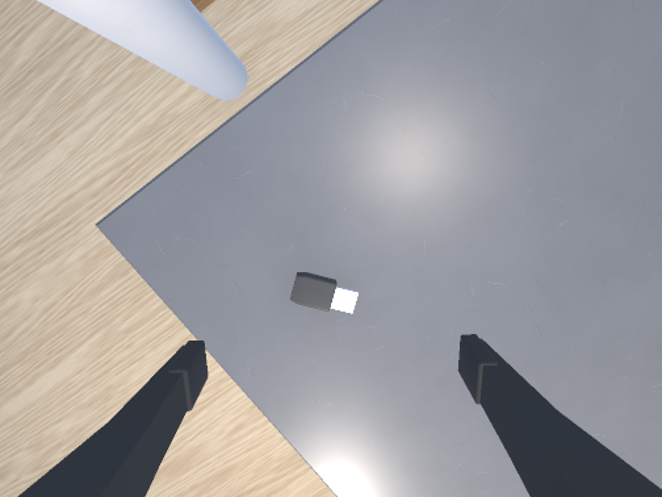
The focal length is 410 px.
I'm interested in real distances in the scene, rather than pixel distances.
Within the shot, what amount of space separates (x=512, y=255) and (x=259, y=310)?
186 mm

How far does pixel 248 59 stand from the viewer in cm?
83.1

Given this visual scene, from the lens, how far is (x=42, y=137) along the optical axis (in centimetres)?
85.3

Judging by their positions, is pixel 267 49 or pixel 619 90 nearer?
pixel 619 90

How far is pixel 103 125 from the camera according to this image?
2.792 ft

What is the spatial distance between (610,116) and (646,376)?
0.661ft

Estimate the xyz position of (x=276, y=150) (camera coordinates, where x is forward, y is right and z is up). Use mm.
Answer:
(273, -36, 65)

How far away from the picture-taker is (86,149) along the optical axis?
0.861 m

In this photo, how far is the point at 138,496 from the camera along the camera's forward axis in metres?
0.112

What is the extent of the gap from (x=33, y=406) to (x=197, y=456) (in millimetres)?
405

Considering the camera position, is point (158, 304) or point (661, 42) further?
point (158, 304)

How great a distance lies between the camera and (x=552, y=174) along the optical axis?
0.281 m

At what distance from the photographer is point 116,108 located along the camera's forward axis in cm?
84.4

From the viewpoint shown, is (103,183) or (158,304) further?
(158,304)

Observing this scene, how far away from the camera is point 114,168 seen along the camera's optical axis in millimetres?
871

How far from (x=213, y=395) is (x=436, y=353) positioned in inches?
32.39

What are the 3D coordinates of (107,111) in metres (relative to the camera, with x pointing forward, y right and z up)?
(0.845, -0.457, 0.280)
